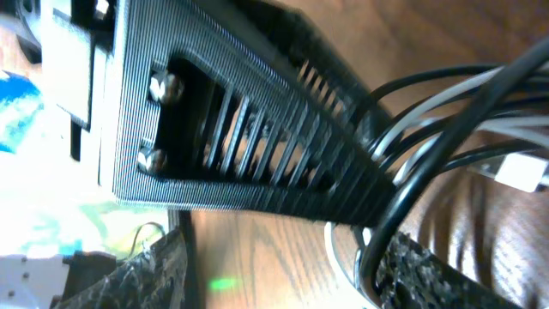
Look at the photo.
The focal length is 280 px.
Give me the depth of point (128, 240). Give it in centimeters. 114.4 centimeters
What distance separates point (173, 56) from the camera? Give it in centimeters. 6.3 centimeters
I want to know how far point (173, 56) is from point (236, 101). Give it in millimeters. 18 millimeters
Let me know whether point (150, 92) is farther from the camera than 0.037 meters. yes
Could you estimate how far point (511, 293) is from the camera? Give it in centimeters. 11.3 centimeters
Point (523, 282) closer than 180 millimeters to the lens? yes
